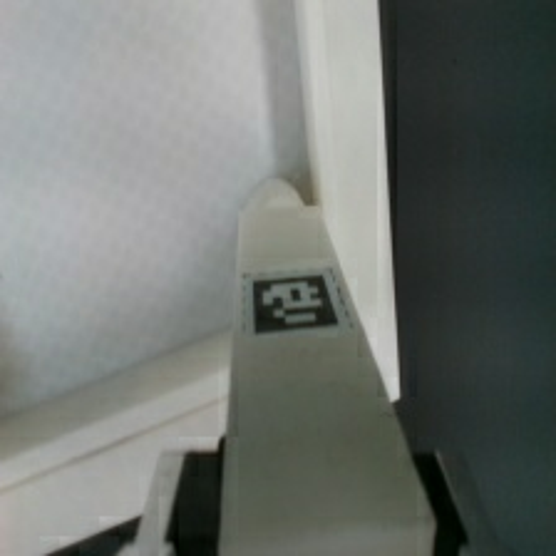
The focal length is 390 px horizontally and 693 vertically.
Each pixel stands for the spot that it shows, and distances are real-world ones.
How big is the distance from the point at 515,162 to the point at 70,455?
217 mm

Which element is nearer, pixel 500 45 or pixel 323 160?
pixel 323 160

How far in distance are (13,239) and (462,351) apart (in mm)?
217

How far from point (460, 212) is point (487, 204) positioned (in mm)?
14

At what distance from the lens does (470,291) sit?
20.3cm

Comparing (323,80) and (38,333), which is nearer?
(323,80)

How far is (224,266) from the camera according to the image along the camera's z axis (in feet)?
0.60

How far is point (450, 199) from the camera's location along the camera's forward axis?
193 mm

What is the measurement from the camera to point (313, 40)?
0.15 meters

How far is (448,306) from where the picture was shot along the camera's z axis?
0.664 feet

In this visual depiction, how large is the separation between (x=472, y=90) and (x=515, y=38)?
2.3cm

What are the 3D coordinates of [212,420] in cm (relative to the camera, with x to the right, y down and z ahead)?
(-3.0, 3.6, 17.0)

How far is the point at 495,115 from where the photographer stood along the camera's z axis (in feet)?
0.62

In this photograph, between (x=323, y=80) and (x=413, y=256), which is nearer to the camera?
(x=323, y=80)

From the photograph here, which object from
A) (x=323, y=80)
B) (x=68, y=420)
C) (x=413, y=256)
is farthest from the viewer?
(x=413, y=256)

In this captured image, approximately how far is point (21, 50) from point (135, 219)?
5.6cm

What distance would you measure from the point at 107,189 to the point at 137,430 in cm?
6.0

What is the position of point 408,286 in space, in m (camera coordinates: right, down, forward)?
(0.064, 0.004, 0.198)

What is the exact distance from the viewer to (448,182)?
0.19 m

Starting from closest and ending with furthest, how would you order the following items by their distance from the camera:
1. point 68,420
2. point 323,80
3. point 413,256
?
point 323,80 → point 68,420 → point 413,256

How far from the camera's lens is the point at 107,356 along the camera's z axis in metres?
0.18

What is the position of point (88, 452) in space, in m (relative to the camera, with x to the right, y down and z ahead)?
(-0.081, 0.042, 0.165)

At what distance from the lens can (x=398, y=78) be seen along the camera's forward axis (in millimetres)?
180
